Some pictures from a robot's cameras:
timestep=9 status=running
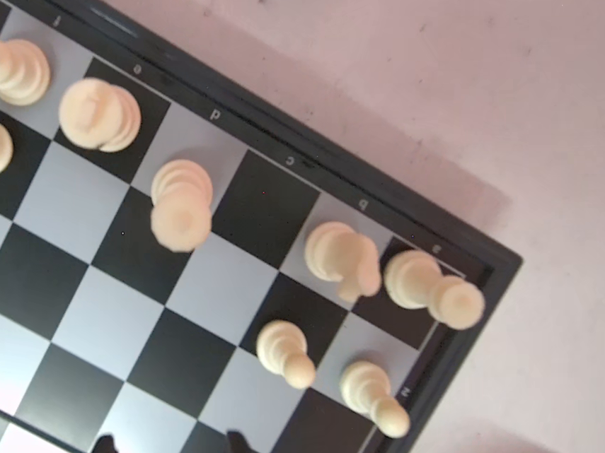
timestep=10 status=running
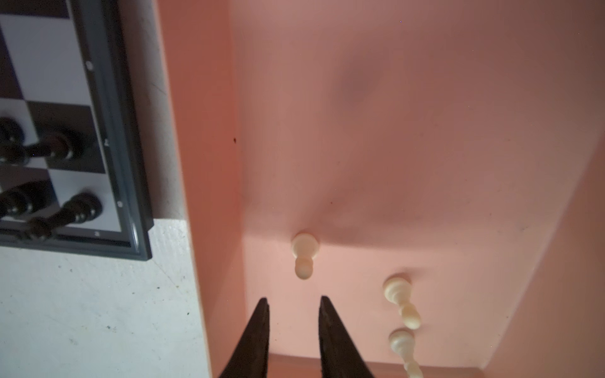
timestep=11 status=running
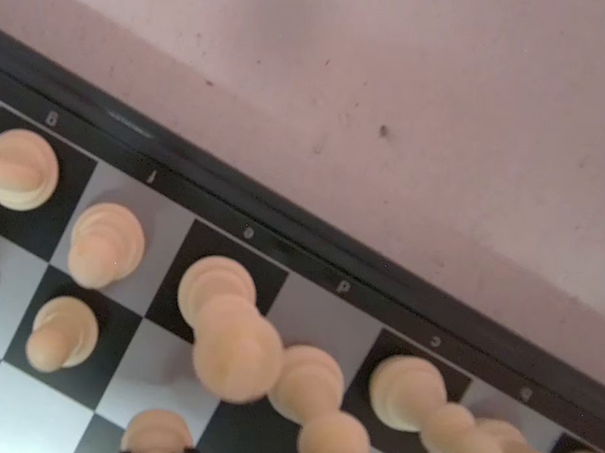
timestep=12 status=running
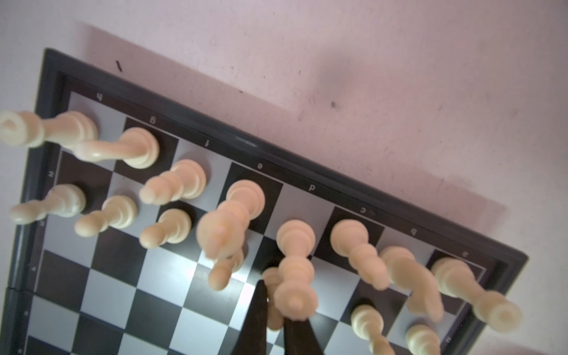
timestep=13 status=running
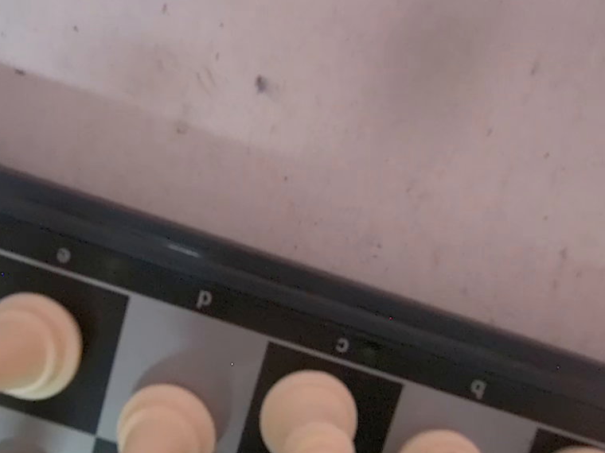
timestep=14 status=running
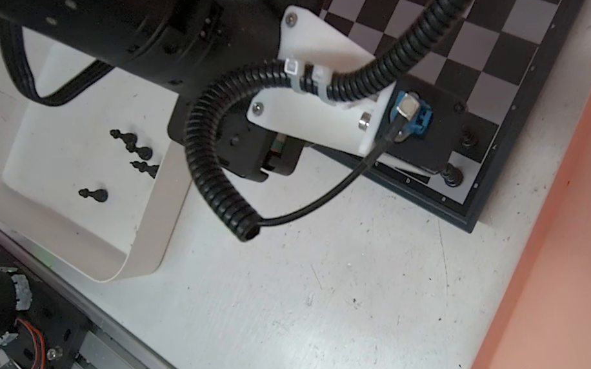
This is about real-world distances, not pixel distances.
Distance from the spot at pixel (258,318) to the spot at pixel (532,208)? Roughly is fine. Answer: 227 millimetres.
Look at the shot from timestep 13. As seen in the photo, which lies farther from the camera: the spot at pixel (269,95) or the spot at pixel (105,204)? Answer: The spot at pixel (269,95).
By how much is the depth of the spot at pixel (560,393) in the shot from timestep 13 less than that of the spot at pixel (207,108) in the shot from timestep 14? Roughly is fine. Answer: 76 millimetres.
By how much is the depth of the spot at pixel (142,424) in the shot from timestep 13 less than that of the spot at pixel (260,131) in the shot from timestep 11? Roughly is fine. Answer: 43 millimetres.
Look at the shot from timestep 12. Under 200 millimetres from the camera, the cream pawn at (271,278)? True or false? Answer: True.
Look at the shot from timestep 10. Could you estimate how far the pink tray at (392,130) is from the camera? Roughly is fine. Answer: 100 millimetres.
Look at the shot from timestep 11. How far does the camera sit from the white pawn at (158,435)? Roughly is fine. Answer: 89 millimetres.
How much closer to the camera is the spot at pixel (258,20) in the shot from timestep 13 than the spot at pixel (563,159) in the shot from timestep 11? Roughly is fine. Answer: 39 millimetres.
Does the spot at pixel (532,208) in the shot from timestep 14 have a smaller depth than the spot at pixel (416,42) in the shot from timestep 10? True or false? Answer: False.
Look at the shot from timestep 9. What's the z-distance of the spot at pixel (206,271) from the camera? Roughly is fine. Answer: 153 millimetres.
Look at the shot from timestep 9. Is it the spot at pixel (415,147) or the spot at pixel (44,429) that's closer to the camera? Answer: The spot at pixel (44,429).
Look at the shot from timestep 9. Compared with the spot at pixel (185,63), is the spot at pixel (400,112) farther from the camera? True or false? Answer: True.
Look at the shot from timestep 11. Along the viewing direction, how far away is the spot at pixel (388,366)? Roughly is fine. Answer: 123 millimetres.
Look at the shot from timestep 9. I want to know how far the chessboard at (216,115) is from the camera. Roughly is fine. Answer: 145 millimetres.
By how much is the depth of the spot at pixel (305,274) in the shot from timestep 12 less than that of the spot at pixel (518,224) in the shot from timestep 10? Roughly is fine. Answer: 44 millimetres.
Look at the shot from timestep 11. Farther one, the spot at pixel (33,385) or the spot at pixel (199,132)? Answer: The spot at pixel (199,132).
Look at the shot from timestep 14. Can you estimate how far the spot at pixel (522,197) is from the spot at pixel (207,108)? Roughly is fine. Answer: 207 millimetres.
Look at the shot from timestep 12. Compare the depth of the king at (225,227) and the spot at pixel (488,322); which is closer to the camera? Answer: The king at (225,227).
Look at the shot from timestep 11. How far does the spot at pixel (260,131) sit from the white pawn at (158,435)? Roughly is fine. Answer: 81 millimetres.
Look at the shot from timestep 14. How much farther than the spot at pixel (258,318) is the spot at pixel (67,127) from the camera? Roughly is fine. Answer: 166 millimetres.
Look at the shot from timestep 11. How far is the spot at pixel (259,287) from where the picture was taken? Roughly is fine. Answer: 115 millimetres.
